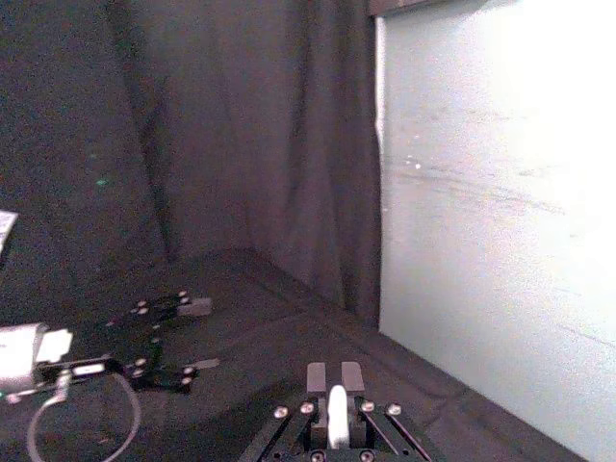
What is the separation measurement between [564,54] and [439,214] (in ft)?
1.078

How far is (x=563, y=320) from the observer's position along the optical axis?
0.615 metres

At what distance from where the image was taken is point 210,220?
2.645ft

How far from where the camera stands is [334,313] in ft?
1.985

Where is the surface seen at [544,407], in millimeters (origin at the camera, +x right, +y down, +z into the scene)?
(429, 319, 680)

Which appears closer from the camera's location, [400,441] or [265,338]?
[400,441]

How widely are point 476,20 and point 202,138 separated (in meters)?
0.520

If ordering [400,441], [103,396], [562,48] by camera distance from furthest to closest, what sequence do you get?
[562,48], [103,396], [400,441]

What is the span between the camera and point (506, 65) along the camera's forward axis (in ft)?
1.919

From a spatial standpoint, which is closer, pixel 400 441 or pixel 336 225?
pixel 400 441

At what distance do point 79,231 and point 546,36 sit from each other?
0.817 m

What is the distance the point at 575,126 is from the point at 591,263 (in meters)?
0.204

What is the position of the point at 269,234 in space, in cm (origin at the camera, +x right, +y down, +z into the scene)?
(-8.5, 0.6, 85.9)

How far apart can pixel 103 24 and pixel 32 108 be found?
17.6cm

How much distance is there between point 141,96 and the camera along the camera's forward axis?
2.190ft

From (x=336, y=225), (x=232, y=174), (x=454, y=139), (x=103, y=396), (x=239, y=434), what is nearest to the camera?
(x=239, y=434)

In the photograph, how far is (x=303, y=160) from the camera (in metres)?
0.810

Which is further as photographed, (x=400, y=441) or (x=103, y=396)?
(x=103, y=396)

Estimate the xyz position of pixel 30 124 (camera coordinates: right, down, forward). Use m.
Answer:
(-0.444, -0.171, 0.601)

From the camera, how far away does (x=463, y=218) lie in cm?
71.5

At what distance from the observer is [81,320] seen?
2.014 feet

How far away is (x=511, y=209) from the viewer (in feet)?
2.089

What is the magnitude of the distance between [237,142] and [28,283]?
1.507ft
